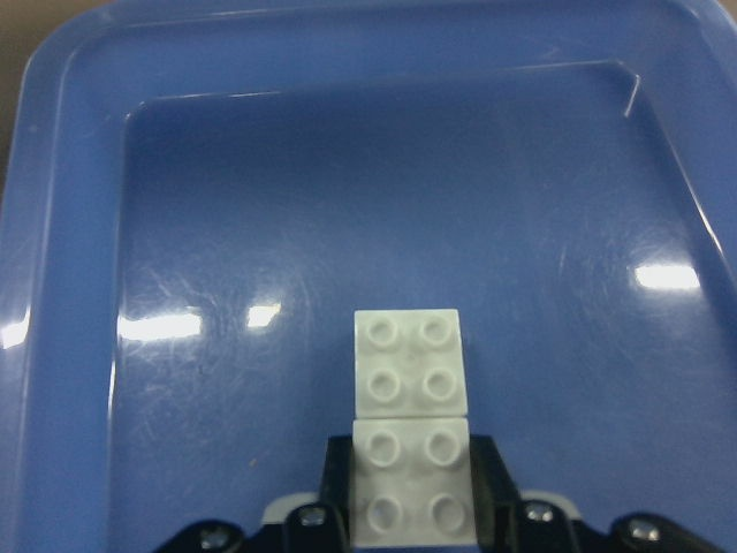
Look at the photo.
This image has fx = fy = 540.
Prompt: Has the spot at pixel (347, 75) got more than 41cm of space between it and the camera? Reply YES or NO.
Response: NO

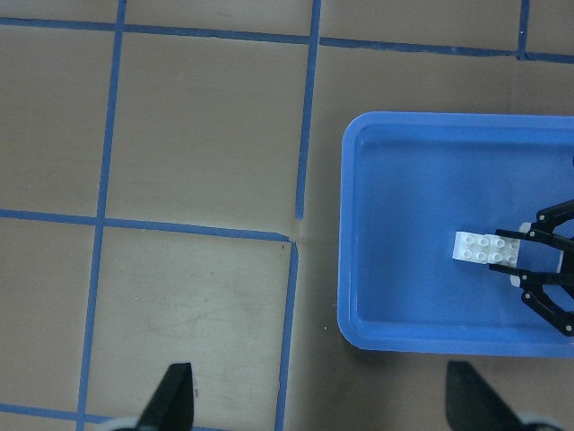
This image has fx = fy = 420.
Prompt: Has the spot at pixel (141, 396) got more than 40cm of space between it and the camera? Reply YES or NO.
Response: YES

